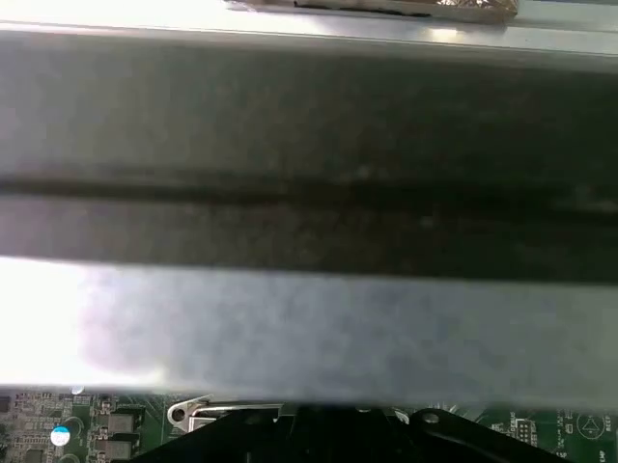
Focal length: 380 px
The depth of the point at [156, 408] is 161 mm.
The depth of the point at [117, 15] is 204 mm.
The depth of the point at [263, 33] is 206 mm.
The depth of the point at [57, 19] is 202 mm.
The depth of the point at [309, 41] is 207 mm.
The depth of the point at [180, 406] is 161 mm.
